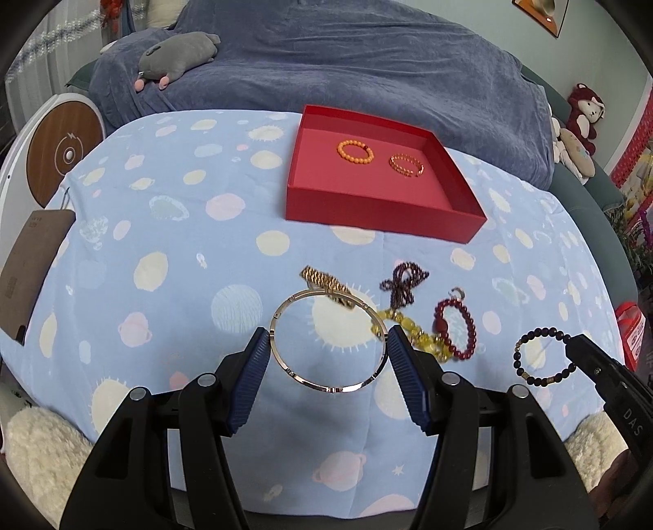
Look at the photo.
<question>Find the red cardboard tray. Give the pixel, then the depth in mm.</question>
<answer>x=379, y=212, 260 millimetres</answer>
